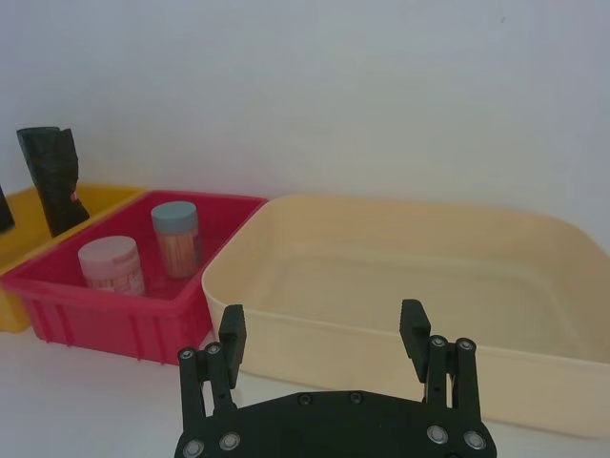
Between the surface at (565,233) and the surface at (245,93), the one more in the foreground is the surface at (565,233).
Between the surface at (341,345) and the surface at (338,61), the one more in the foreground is the surface at (341,345).
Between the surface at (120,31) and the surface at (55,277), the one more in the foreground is the surface at (55,277).
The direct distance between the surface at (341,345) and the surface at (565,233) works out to 324 millimeters.
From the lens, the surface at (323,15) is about 422 millimeters away.
